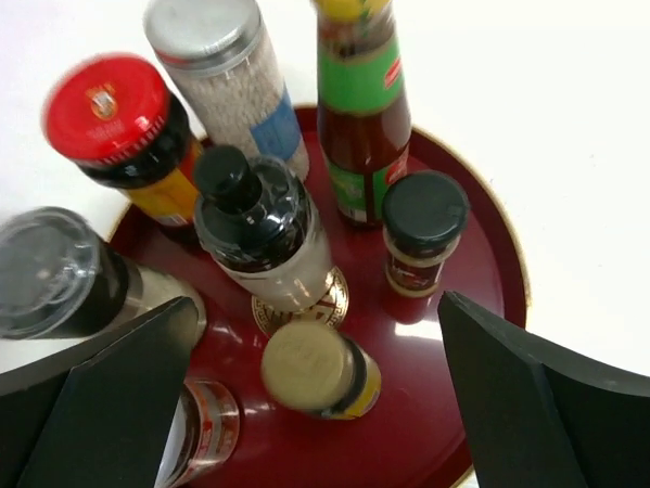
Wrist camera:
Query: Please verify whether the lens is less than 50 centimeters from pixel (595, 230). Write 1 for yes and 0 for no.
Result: 1
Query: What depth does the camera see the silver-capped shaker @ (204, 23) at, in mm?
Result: 203
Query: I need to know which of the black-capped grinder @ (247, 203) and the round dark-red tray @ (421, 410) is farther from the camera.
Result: round dark-red tray
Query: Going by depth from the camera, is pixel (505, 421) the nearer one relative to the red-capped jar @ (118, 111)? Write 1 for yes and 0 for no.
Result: 1
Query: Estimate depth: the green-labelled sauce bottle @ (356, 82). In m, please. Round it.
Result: 0.18
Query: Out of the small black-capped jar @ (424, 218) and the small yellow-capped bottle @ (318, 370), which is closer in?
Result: small yellow-capped bottle
